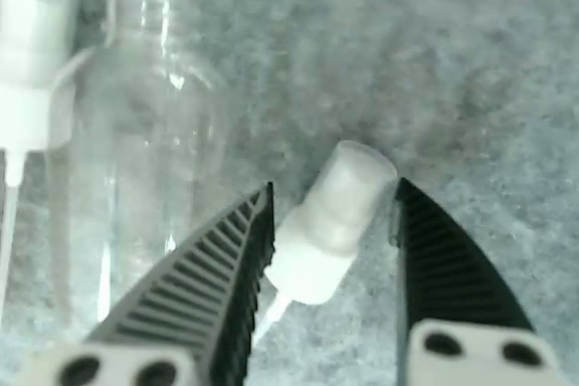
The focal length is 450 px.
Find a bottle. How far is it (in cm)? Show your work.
Pixel: (153, 119)
Endpoints: (71, 141), (209, 180)
Size in pixels = √((209 - 71)² + (180 - 141)²) = 143 px
Physical size ≈ 4.3 cm
Distance from the camera = focal length · physical size / size in pixels = 450 · 4.3 / 143 = 13.5 cm
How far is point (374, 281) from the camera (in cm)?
15.0
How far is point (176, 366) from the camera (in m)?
0.073
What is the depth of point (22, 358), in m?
0.180
